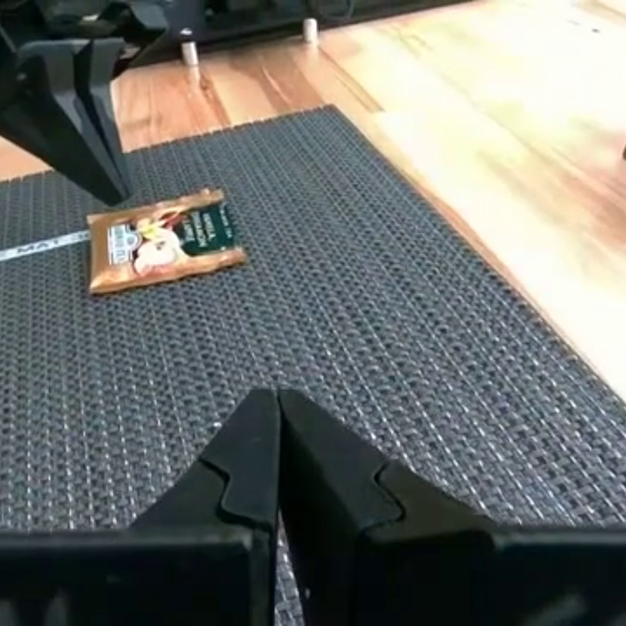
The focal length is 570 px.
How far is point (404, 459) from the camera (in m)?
0.196
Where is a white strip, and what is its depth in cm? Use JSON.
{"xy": [82, 235], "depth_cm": 31.7}
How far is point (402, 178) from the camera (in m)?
0.321
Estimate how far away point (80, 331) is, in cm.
26.3
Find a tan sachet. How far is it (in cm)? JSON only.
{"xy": [162, 242], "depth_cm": 29.8}
